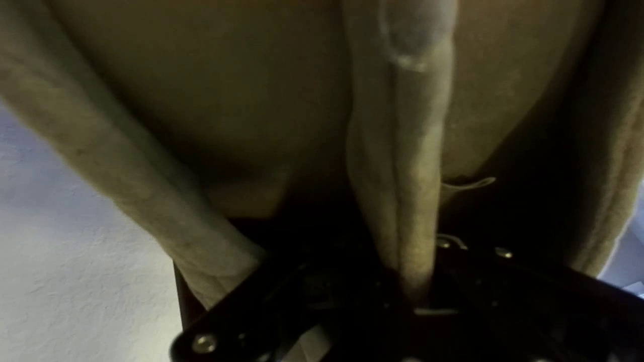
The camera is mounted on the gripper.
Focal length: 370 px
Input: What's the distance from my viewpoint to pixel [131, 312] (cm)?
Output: About 51.6 cm.
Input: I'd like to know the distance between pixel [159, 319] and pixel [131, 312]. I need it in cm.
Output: Roughly 4.4 cm in a straight line.
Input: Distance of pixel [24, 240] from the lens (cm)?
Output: Around 45.3 cm.
